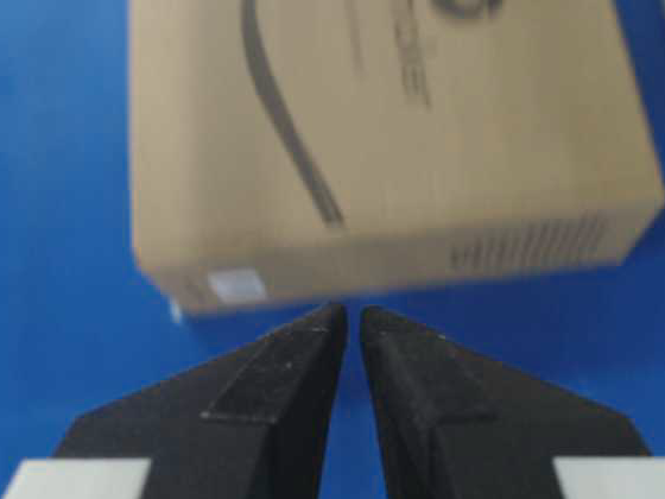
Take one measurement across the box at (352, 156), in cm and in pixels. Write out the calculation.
Real size ≈ 20.5 cm
Opposite edges: (131, 156), (656, 156)
Size in pixels = 656 - 131 = 525 px
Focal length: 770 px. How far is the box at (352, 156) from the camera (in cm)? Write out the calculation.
Distance from the camera = focal length * real size / size in pixels = 770 * 20.5 / 525 = 30.1 cm
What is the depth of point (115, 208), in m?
0.38
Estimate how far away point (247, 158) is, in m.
0.30
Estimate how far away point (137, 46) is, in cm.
32.4
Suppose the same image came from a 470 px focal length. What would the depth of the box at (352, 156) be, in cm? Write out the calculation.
Distance from the camera = focal length * real size / size in pixels = 470 * 20.5 / 525 = 18.4 cm
